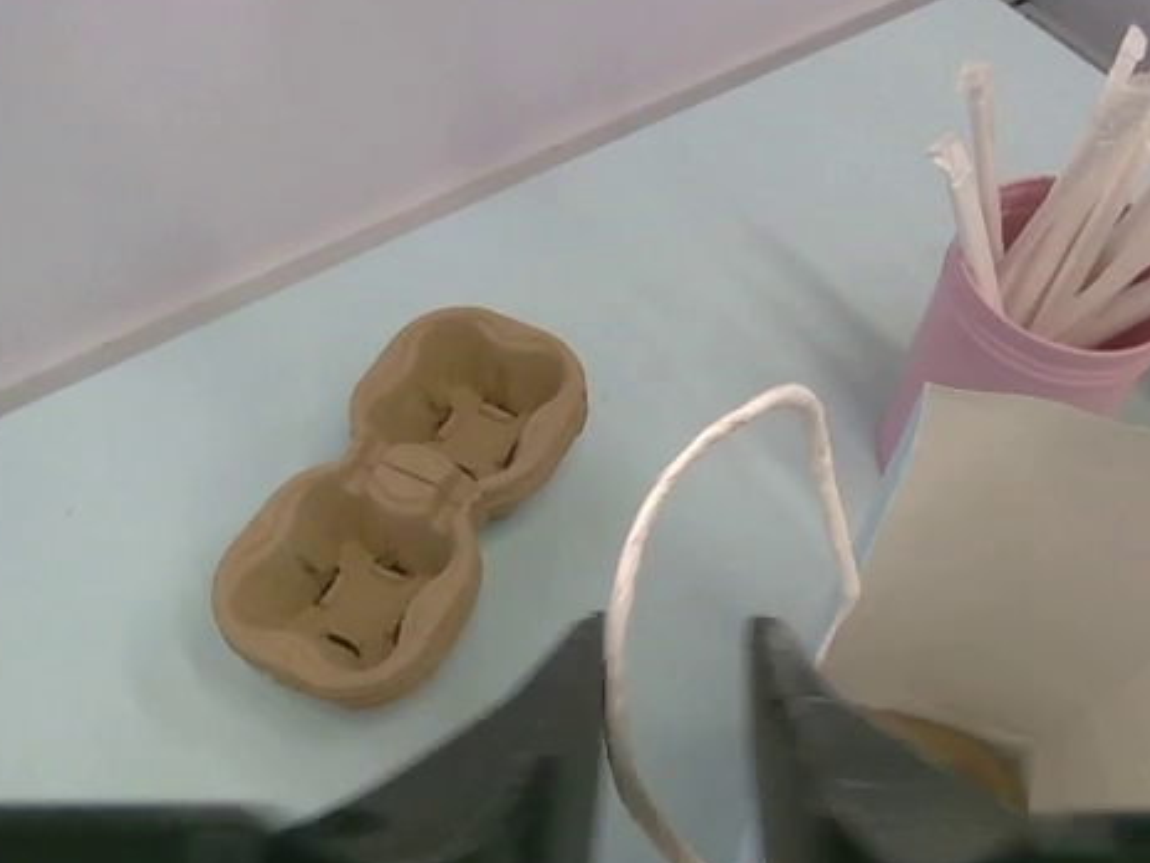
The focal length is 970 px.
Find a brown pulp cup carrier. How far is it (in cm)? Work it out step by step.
Position in the image: (348, 584)
Endpoints: (277, 678), (546, 334)
Size in pixels = sqrt((546 - 277)^2 + (678 - 334)^2) = 437 px
Actual size ≈ 21.3 cm
Depth = focal length * actual size / size in pixels = 970 * 21.3 / 437 = 47.3 cm
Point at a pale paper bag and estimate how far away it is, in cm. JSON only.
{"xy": [1126, 606], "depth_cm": 30.4}
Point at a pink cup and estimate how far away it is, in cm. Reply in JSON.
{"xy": [965, 345], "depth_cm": 43.3}
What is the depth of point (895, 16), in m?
0.780
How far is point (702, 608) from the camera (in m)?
0.500
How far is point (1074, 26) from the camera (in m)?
0.806
